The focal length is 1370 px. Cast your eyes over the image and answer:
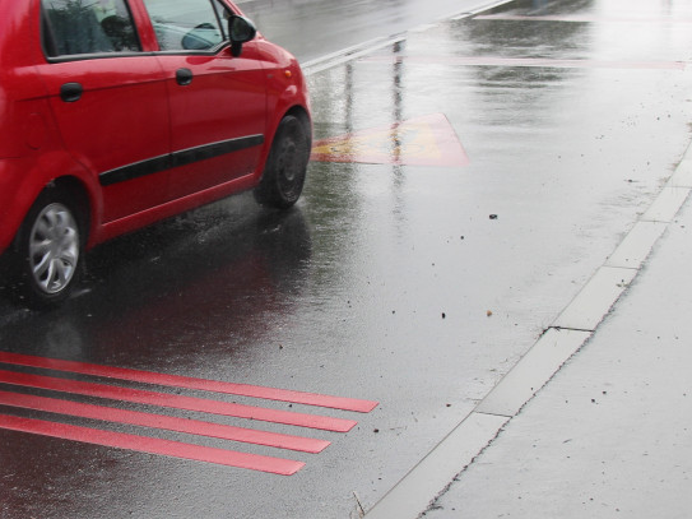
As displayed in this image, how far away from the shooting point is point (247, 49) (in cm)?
766

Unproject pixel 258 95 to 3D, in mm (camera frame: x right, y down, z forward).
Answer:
(-496, -931, 7730)

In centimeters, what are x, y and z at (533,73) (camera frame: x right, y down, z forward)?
(196, -196, 1464)

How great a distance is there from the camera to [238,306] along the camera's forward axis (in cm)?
640

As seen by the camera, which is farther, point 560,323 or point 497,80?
point 497,80

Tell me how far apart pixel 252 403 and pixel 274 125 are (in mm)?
3128

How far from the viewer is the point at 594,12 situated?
72.1 ft

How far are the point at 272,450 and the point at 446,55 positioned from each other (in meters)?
12.0

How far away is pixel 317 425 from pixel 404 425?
0.31 m

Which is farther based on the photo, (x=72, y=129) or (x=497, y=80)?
(x=497, y=80)

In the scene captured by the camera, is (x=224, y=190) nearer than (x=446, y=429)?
No

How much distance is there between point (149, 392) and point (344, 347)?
965mm

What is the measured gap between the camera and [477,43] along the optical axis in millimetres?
17494

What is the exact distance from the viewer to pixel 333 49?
16937 mm

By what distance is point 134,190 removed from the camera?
657 centimetres

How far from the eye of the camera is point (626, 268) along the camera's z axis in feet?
23.2

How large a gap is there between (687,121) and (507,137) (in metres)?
1.68

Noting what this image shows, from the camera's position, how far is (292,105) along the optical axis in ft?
27.0

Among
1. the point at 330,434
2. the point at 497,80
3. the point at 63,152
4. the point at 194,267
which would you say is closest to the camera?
the point at 330,434

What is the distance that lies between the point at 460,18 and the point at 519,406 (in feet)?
54.8

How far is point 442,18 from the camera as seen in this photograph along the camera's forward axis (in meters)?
21.3

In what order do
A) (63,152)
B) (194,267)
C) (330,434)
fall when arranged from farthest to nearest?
(194,267), (63,152), (330,434)

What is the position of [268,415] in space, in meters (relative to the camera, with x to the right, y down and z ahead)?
(-0.29, 0.57, 5.03)
